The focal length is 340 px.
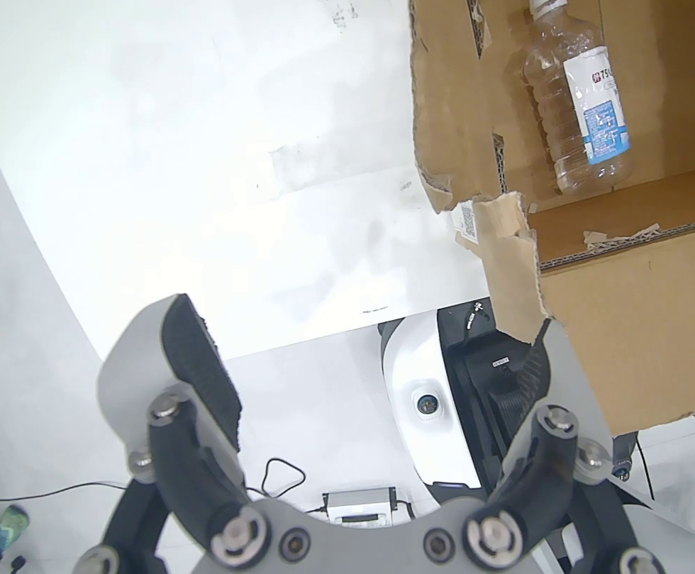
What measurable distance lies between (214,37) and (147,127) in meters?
0.112

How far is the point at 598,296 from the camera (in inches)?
8.46

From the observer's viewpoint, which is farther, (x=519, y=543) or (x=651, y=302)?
(x=651, y=302)

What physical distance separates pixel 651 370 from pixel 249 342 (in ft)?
1.315

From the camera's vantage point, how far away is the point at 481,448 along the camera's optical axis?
31.39 inches

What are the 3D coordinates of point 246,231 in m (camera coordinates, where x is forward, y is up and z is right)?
(0.391, 0.062, -0.113)

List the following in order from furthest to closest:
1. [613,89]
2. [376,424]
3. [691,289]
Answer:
[376,424] > [613,89] > [691,289]

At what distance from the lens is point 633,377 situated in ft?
0.672

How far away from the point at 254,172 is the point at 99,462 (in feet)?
4.895

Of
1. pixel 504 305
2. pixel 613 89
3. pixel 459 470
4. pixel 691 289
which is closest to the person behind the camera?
pixel 504 305

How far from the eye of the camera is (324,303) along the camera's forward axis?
0.413 metres

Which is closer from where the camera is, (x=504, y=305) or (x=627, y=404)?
(x=504, y=305)

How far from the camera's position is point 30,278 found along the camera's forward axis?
1.109 metres

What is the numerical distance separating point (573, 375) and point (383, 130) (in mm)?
323

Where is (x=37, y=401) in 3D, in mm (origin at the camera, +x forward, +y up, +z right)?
(1229, -420, -1143)

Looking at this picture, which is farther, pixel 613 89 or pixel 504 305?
pixel 613 89

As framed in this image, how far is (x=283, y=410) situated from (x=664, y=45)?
1.247 meters

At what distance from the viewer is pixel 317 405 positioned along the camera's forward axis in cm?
118.0

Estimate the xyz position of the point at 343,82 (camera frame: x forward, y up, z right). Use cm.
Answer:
(34.2, 20.2, -0.4)

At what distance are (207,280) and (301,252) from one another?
11.8 cm

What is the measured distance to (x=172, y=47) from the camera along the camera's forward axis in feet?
1.114

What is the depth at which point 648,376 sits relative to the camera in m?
0.204

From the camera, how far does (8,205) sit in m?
1.055
